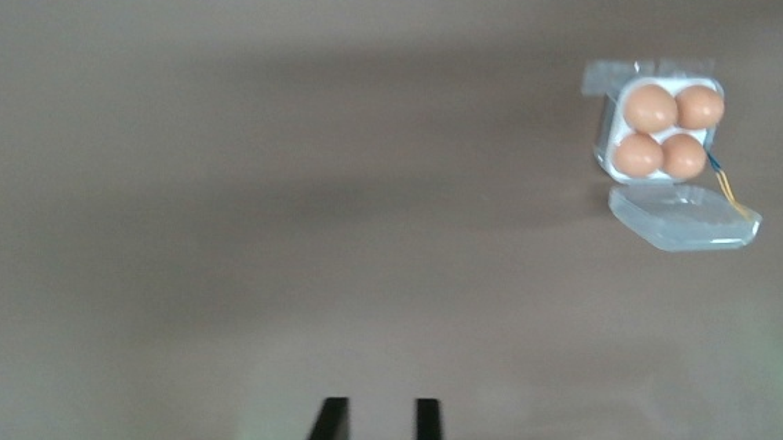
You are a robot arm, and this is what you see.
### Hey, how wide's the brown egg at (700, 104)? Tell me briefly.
1.5 inches

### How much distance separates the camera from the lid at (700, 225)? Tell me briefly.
The camera is 17.5 inches from the lid at (700, 225).

